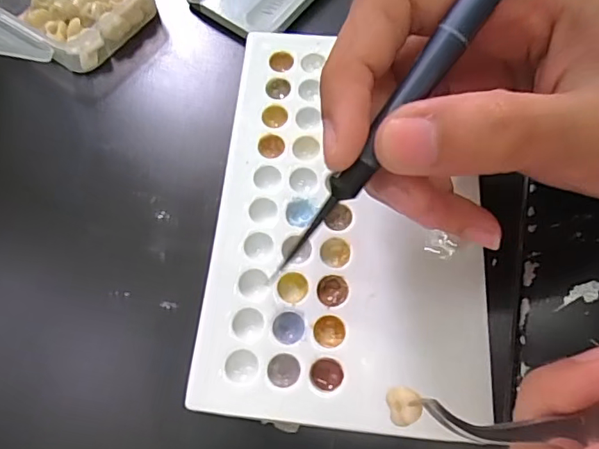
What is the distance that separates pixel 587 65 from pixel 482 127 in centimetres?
4.3

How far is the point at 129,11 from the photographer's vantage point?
8.82 inches

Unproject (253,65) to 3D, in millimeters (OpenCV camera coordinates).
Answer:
(-19, -66, 211)

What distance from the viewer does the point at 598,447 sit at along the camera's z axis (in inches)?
4.59

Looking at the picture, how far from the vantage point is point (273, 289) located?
0.172 meters

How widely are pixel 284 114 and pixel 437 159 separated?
3.79 inches

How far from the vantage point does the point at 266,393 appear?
158mm

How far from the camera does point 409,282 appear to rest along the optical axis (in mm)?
171

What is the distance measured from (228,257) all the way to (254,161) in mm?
40

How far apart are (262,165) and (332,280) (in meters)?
0.051

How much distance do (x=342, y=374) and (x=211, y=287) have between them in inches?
2.03

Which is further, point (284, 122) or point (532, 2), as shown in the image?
point (284, 122)

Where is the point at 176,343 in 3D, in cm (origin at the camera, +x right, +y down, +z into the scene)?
(-18.7, 18.2, 77.4)

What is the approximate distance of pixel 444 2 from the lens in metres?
0.121

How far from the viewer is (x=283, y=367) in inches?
6.42

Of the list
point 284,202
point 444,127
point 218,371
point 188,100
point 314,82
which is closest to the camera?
point 444,127

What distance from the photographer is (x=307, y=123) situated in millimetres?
200

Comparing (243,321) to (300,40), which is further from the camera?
(300,40)

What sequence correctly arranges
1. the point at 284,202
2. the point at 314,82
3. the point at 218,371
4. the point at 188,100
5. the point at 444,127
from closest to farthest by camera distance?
the point at 444,127 < the point at 218,371 < the point at 284,202 < the point at 314,82 < the point at 188,100

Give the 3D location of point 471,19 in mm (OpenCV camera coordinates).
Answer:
(40, -47, 118)

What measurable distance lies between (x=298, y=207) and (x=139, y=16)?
0.121m

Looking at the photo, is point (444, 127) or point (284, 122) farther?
point (284, 122)

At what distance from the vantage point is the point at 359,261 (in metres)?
0.173
